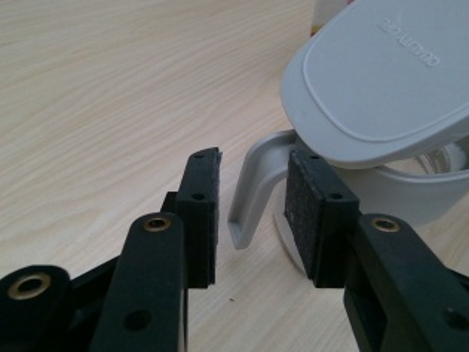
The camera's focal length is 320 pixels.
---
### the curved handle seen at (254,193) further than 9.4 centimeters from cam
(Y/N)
Y

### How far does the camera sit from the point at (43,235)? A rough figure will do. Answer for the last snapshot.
20 centimeters.

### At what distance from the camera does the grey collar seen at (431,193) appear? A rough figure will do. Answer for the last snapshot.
About 13 centimeters from the camera.

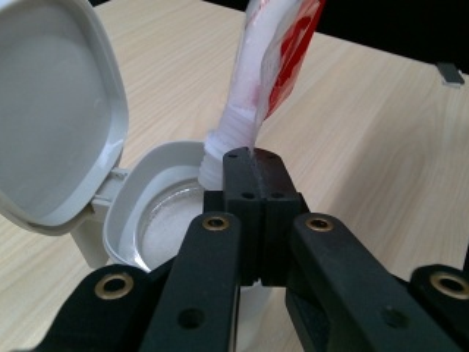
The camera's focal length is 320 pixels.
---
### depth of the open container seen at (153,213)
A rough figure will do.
Its depth is about 16 centimeters.

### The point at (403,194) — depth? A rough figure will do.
Estimated at 27 centimeters.

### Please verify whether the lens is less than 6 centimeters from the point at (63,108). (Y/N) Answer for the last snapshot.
N

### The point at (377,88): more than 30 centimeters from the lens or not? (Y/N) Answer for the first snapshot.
N

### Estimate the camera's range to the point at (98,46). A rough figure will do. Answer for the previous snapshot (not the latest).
Close to 35 centimeters.

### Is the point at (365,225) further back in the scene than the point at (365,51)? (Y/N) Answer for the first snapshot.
N

